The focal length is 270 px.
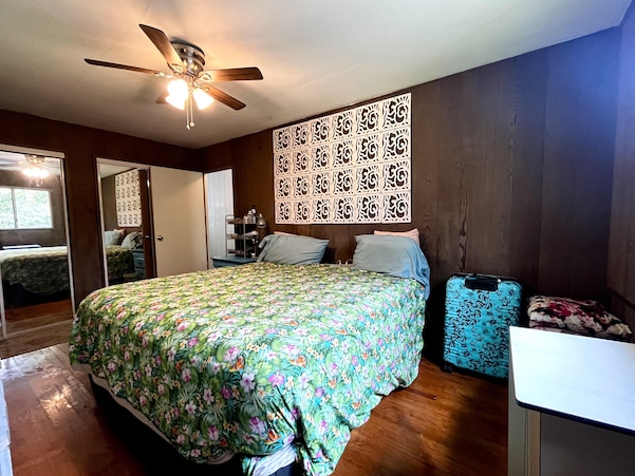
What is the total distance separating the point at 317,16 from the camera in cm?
168

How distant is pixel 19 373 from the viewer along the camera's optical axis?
2.36 m

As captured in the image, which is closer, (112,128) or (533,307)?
(533,307)

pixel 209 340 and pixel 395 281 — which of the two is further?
pixel 395 281

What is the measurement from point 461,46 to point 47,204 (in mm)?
4805

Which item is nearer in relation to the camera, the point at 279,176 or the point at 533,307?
the point at 533,307

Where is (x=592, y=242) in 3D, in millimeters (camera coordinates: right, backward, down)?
(1913, -1863, 30)

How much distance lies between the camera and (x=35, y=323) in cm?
344

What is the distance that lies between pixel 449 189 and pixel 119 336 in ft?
8.52

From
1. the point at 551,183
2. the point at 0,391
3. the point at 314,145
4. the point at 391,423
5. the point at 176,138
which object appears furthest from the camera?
the point at 176,138

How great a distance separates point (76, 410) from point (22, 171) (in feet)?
10.1

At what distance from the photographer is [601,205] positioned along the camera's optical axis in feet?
5.99

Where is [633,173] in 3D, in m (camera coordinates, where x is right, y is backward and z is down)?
(1.75, -1.47, -0.36)

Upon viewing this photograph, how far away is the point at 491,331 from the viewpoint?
6.46 feet

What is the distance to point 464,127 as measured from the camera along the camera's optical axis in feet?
7.62

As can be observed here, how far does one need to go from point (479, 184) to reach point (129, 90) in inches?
128

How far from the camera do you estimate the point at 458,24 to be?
1.74 m

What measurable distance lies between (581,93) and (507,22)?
735 mm

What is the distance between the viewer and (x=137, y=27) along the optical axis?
5.86ft

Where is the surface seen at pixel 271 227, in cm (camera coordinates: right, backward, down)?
(-65, -389, -15)

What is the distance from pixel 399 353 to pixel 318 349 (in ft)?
3.31

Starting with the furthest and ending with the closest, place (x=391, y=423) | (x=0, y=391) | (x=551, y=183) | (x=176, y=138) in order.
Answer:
(x=176, y=138), (x=551, y=183), (x=391, y=423), (x=0, y=391)

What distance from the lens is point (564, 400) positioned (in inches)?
25.4
